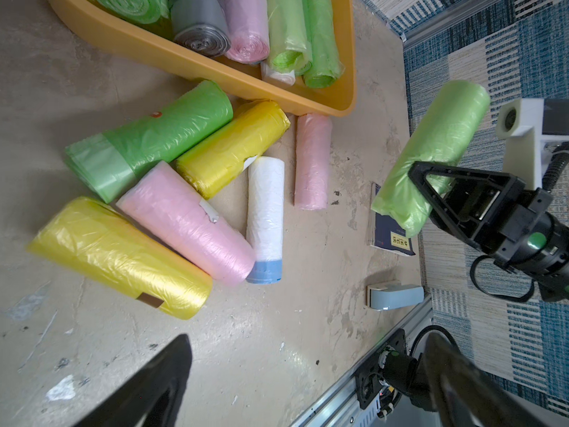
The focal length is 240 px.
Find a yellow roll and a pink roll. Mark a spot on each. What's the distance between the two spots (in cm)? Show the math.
Yellow roll: at (87, 239), depth ≈ 17.3 cm
Pink roll: at (163, 202), depth ≈ 20.3 cm
Difference in the image plane ≈ 4.5 cm
Depth difference = 20.3 − 17.3 = 3.0 cm
Straight-line distance = √(difference in the image plane² + depth difference²) = √(4.5² + 3.0²) = 5.4 cm
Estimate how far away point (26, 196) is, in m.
0.181
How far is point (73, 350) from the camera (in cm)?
19.4
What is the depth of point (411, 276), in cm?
63.7
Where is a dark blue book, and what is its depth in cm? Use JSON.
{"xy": [388, 237], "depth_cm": 53.3}
